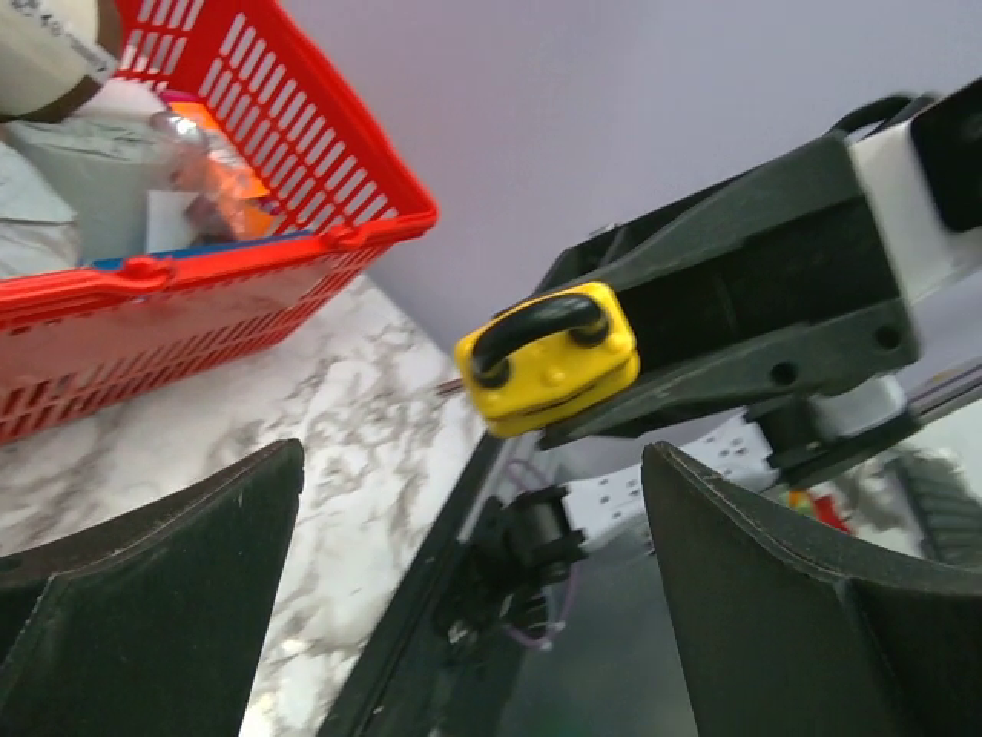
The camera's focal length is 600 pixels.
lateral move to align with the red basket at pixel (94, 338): left 23.2 centimetres
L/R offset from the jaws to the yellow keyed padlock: right 2.3 centimetres
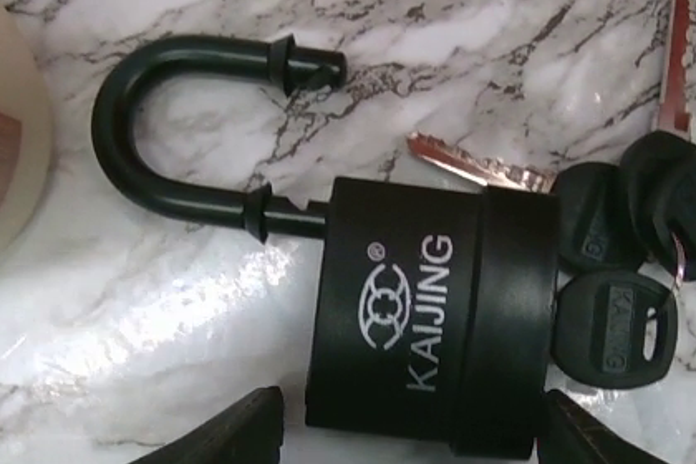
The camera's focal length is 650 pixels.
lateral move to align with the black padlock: right 0.6 centimetres
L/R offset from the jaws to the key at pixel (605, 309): right 4.4 centimetres
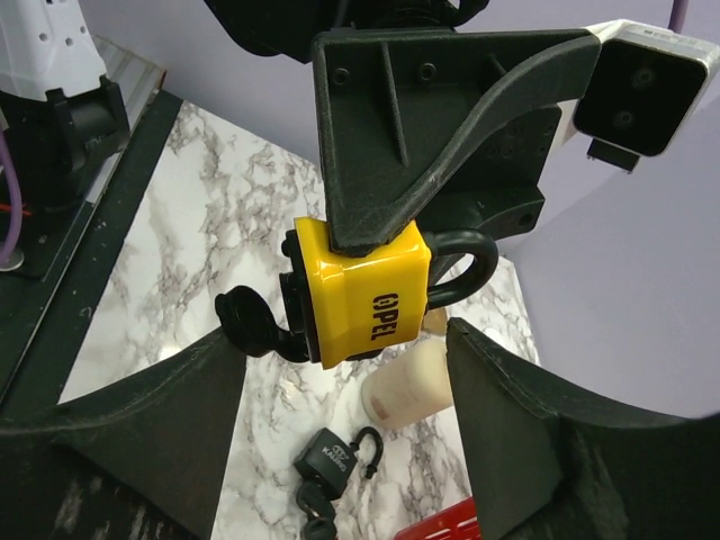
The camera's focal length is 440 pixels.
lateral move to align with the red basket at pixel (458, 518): right 9.0 centimetres
